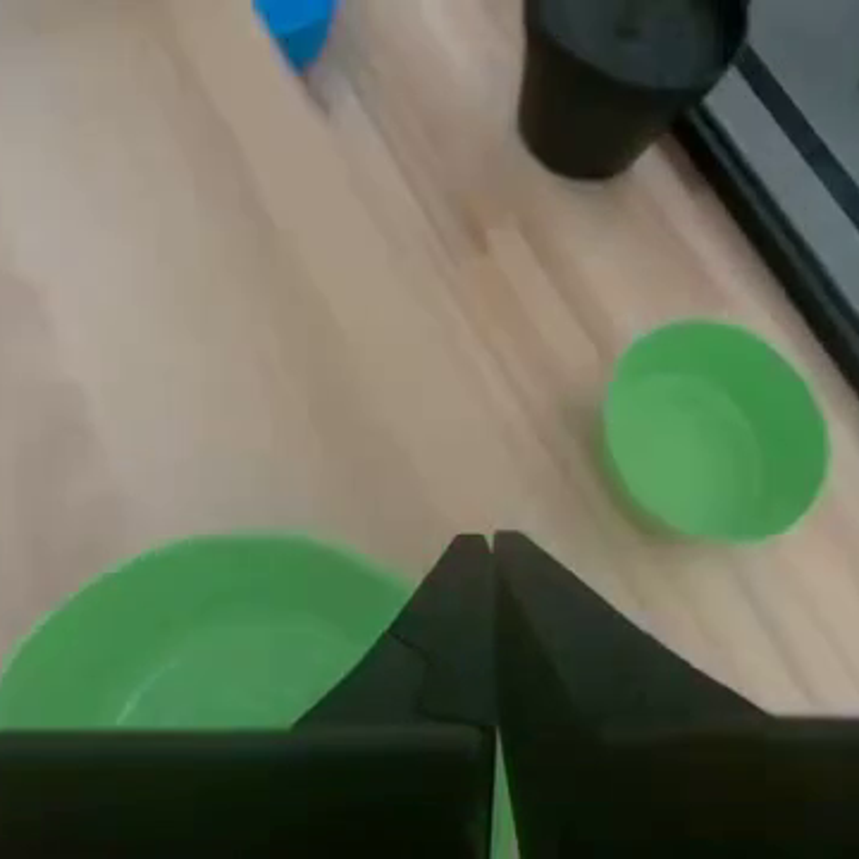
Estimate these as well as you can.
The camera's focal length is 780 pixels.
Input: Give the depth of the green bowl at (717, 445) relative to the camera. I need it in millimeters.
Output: around 422 millimeters
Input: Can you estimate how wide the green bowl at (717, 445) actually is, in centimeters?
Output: around 11.1 centimeters
